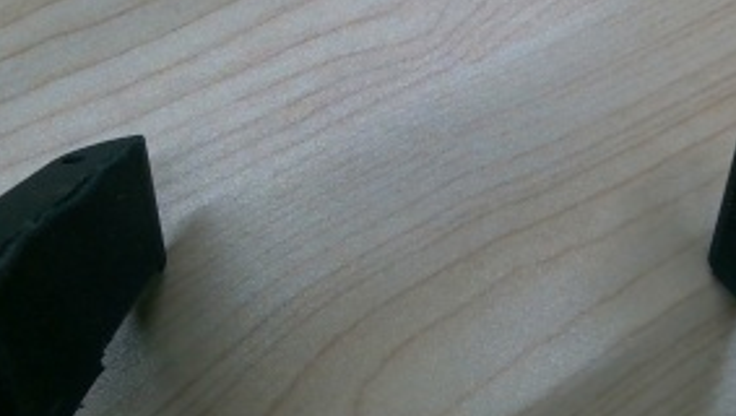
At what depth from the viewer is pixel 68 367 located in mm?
69

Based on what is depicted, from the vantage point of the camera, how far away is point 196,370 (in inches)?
3.72

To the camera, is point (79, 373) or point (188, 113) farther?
point (188, 113)

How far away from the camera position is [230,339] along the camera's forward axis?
9.6 cm

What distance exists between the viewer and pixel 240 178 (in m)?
0.104

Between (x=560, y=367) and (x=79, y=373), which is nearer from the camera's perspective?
(x=79, y=373)

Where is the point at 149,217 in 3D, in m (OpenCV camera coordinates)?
(-0.032, 0.001, 0.085)

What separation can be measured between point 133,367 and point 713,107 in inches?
4.48

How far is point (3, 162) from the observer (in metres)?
0.107

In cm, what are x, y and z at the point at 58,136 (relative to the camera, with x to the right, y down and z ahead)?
(-5.8, -1.4, 10.8)

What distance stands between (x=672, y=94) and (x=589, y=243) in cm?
3.5

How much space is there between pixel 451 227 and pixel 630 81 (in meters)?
0.046

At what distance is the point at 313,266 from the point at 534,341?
0.039m

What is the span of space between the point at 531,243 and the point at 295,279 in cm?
4.1

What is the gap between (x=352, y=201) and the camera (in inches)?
4.00

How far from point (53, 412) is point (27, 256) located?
18 millimetres

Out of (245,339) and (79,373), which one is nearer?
(79,373)

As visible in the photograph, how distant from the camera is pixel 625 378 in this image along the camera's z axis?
8.9 centimetres

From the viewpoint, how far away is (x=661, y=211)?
0.097 metres

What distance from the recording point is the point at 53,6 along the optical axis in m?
0.117

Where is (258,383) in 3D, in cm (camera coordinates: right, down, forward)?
(-1.7, 2.8, 9.3)
